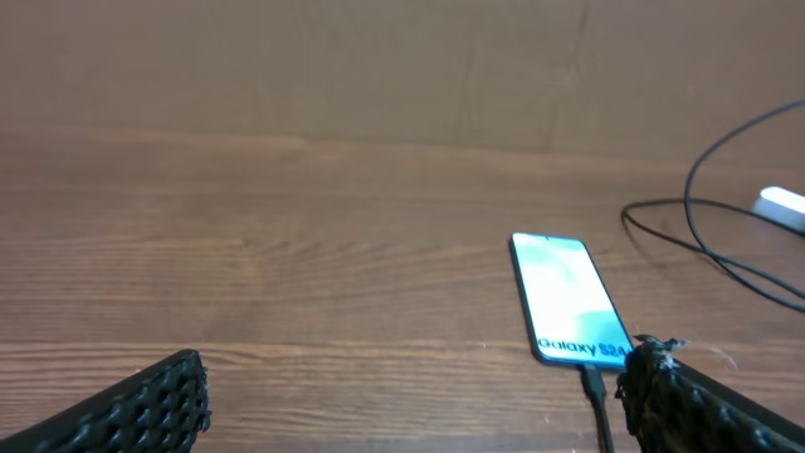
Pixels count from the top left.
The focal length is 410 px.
In order to align with the phone at (x=576, y=331), should the arm translate left or right? Right.
Quick check: fingertips to the phone at (x=576, y=331), along the approach axis, how far? 17.4 cm.
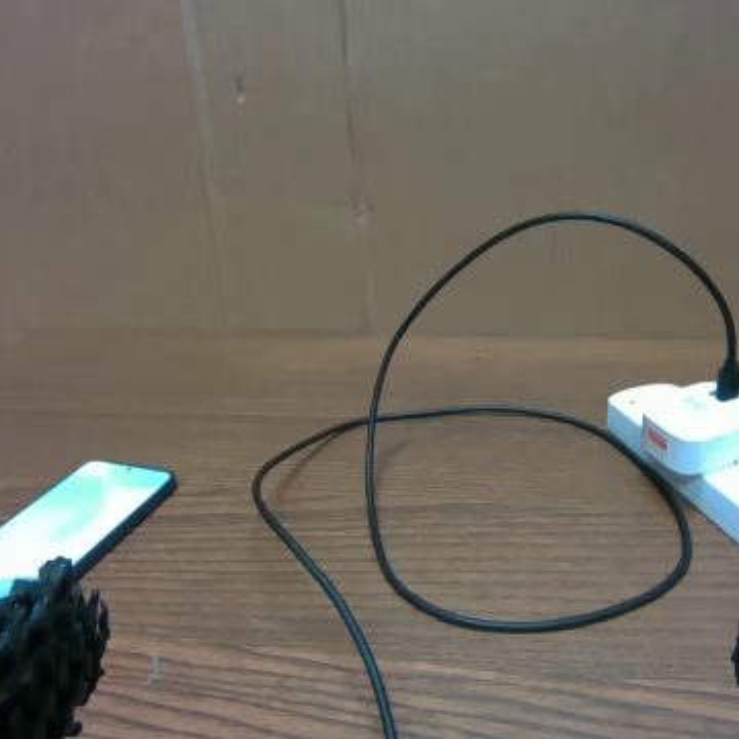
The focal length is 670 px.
In order to align with the phone at (x=81, y=520), should the arm translate left or right? Left.
Quick check: fingertips to the phone at (x=81, y=520), along the approach axis, how far? 25.1 cm.
